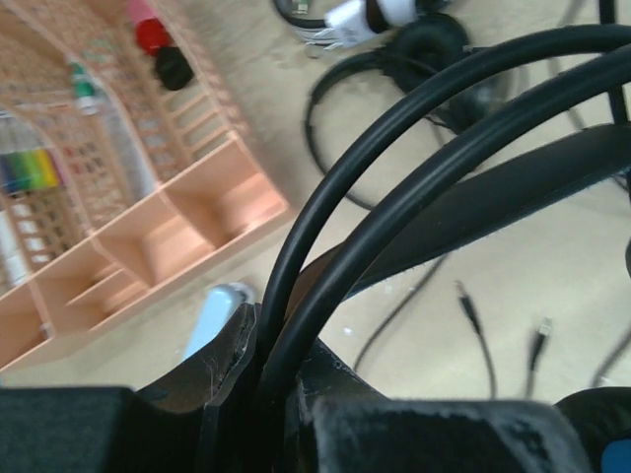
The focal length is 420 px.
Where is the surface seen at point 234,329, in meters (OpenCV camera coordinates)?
(-0.021, 0.024, 0.110)

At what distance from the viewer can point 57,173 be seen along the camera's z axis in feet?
1.443

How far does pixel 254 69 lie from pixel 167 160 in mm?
137

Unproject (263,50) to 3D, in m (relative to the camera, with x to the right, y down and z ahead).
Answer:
(-0.056, -0.198, 0.450)

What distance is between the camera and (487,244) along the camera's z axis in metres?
0.383

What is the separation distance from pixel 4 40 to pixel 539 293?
0.567 m

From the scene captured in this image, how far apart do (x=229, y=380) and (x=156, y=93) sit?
0.460 m

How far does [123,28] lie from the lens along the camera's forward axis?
478 millimetres

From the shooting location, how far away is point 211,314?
1.259 feet

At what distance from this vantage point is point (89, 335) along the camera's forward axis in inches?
17.07

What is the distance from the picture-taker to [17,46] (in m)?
0.428

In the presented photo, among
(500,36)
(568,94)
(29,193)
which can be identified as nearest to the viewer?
(568,94)

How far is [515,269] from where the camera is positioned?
1.232 ft

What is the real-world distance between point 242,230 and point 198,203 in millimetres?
52

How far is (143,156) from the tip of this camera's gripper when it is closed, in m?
0.277

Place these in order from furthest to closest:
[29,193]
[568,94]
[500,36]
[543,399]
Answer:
1. [29,193]
2. [500,36]
3. [543,399]
4. [568,94]

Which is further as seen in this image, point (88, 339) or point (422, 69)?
point (88, 339)

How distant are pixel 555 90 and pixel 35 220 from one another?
492 mm

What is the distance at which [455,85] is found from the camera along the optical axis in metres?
0.091

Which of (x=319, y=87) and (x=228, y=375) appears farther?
(x=319, y=87)

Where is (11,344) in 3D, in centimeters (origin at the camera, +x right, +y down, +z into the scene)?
(-31.4, 11.1, 41.8)

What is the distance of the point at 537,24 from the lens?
389mm

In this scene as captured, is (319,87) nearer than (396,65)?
No

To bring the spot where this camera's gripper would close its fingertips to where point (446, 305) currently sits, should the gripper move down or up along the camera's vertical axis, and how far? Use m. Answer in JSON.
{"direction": "down", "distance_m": 0.036}

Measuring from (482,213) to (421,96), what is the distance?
0.100 ft

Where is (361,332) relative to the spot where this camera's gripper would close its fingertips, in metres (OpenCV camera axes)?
(0.057, 0.064, 0.253)

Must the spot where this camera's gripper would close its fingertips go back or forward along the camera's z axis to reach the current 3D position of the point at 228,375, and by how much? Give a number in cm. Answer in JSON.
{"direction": "back", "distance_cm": 6.6}
